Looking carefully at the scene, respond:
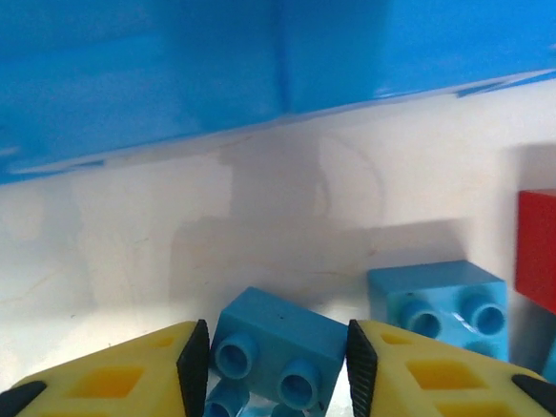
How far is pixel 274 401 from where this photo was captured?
0.093 m

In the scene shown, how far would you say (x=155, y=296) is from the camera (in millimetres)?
113

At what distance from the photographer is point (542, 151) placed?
0.361ft

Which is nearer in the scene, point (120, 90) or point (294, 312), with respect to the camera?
point (120, 90)

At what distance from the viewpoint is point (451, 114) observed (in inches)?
4.24

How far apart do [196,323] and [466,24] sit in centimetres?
7.8

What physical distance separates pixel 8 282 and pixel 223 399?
0.247 ft

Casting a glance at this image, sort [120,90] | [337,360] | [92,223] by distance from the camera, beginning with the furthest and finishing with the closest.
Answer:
[92,223] > [337,360] > [120,90]

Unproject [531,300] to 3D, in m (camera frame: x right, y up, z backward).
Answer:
(0.073, -0.026, -0.109)

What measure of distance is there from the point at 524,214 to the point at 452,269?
27 millimetres

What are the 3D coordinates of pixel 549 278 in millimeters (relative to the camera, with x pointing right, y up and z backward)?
(73, -19, -102)

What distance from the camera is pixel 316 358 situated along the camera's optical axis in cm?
8.9

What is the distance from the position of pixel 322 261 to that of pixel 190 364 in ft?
0.165

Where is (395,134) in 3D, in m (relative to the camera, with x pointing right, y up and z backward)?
(0.034, 0.021, -0.108)

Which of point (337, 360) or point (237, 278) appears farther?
point (237, 278)

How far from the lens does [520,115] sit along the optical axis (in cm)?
10.8

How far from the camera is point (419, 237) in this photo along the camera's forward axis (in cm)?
11.3

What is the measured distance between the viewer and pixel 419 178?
110 millimetres

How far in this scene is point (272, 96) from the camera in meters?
0.051

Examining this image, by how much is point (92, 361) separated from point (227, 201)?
0.177 ft

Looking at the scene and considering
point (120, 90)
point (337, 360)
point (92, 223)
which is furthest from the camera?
point (92, 223)

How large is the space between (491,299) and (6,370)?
0.470ft

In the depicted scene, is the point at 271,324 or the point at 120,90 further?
the point at 271,324
